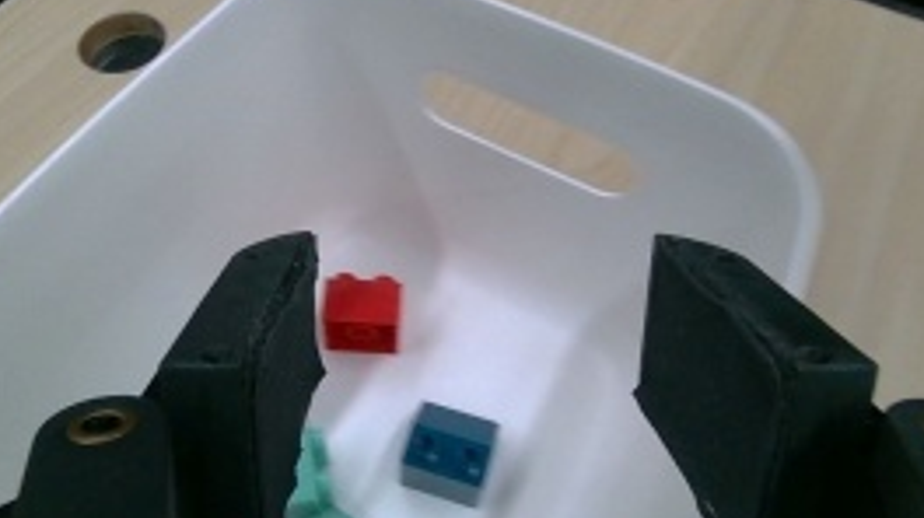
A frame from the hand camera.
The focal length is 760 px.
Query: If a loop walks image rows from top to bottom, which of the red brick seen at (x=358, y=313) or the blue brick seen at (x=449, y=453) does it hit last?
Result: the blue brick
Query: With y measured upward from the image's bottom edge, is the y of the red brick seen at (x=358, y=313) greater than the y of the blue brick seen at (x=449, y=453)?
Result: yes
